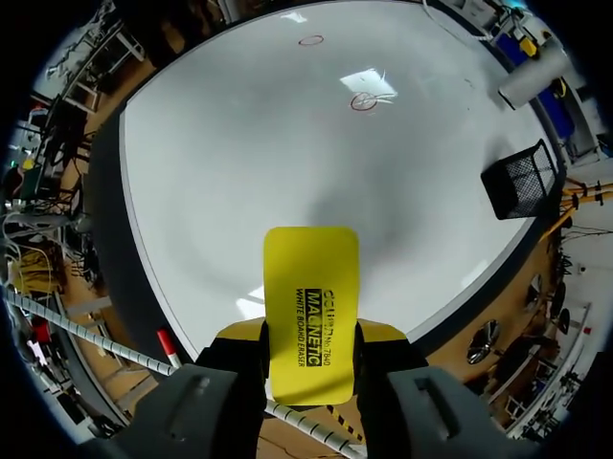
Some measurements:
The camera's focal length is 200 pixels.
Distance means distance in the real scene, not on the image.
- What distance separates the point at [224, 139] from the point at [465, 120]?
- approximately 0.326 m
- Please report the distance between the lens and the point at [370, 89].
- approximately 0.197 m
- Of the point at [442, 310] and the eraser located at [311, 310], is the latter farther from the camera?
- no
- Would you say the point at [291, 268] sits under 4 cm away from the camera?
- no
